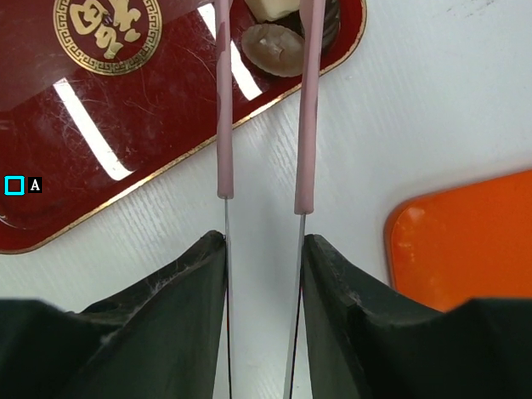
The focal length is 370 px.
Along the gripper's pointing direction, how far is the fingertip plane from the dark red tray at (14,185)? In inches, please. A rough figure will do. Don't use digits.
two inches
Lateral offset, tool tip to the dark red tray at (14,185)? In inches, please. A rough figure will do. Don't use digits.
left: five inches
